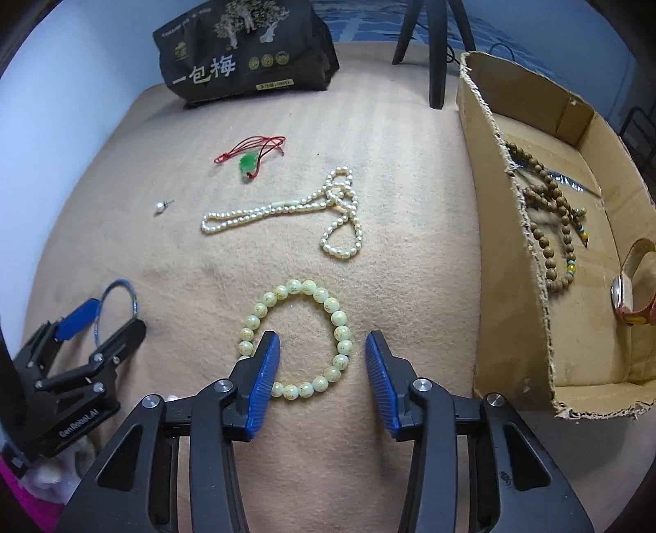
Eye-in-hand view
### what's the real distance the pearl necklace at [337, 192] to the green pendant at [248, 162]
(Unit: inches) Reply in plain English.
Around 3 in, point to point.

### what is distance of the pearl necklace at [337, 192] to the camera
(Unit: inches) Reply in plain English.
6 in.

